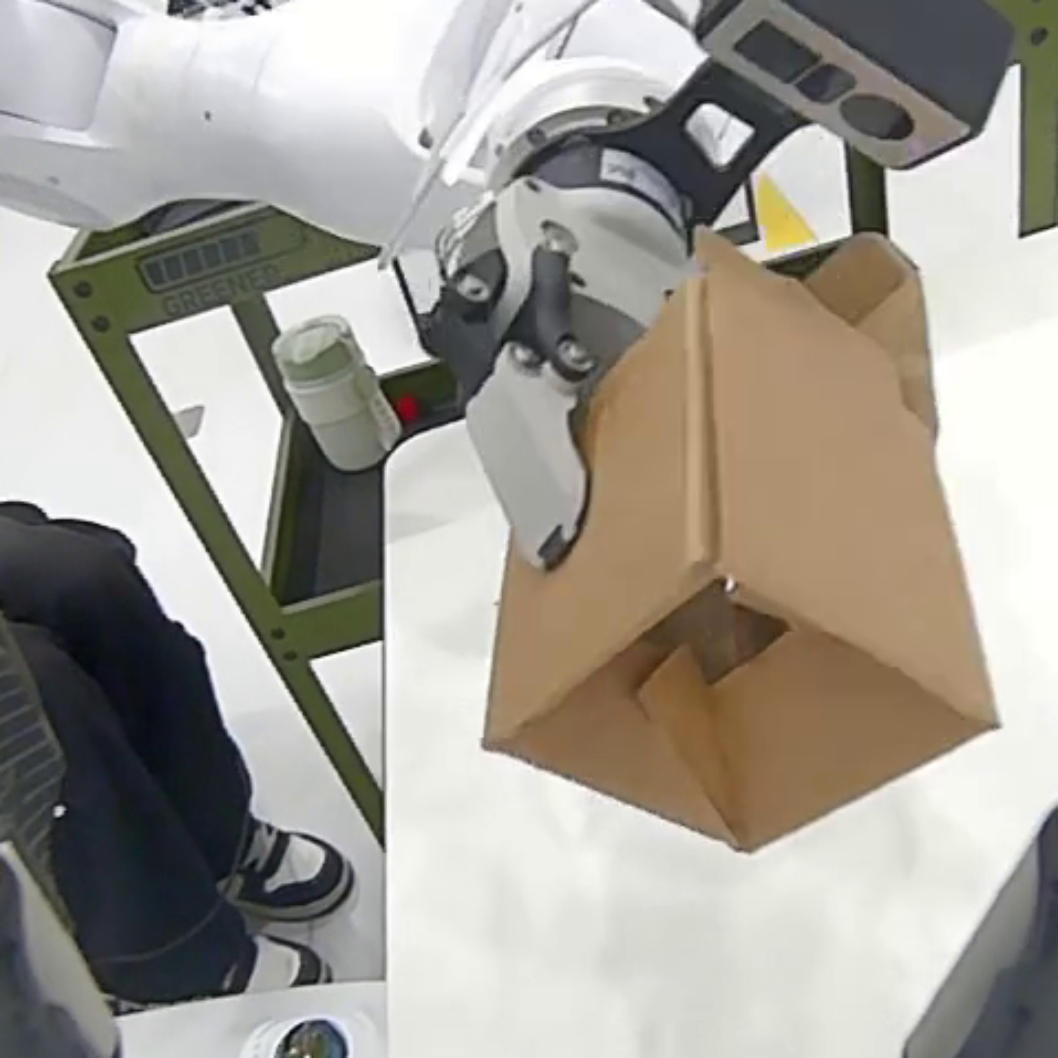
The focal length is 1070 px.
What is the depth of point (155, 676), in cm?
90.5
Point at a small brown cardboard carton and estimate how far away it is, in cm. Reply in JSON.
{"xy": [721, 710], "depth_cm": 24.8}
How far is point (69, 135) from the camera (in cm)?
44.7
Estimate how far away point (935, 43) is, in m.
0.235
